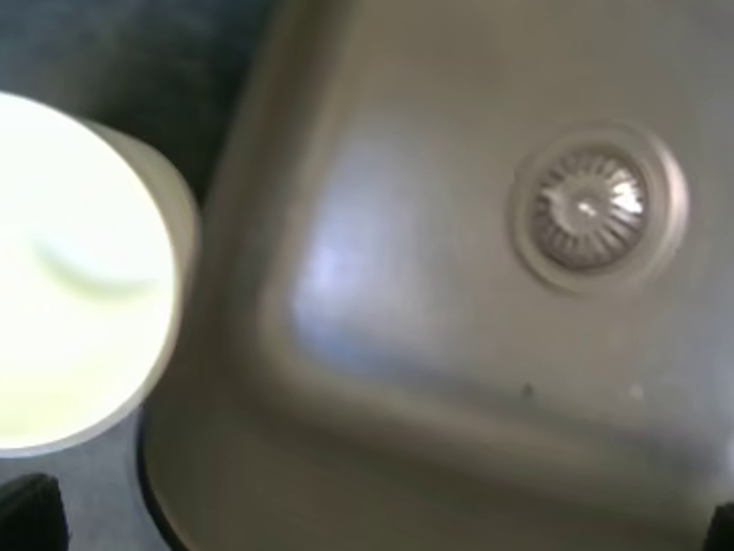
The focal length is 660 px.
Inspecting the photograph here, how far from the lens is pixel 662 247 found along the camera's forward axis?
0.232 m

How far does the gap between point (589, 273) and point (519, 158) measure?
0.159ft

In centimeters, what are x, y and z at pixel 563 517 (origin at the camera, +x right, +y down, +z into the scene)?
(7.6, 9.3, 24.9)

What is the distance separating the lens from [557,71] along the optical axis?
21.6 cm

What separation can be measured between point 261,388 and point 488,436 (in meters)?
0.085

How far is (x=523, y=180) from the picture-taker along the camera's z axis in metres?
0.222

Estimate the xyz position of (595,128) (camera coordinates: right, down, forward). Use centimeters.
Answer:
(7.7, -4.9, 22.1)

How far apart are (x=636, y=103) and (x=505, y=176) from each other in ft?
0.166

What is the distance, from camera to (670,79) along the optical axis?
221 millimetres

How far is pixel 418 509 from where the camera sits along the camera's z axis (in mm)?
243

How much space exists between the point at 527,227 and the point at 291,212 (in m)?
0.080

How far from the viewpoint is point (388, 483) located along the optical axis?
240 mm

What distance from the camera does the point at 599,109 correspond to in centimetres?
22.0

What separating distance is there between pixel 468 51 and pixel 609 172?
0.208ft

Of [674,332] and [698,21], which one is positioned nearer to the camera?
[698,21]

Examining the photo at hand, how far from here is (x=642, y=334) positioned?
0.780 ft

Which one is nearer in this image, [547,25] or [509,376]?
[547,25]

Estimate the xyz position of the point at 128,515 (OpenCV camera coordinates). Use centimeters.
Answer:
(-8.3, 8.4, 23.0)

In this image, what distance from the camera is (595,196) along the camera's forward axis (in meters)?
0.226

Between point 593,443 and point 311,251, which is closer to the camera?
point 311,251
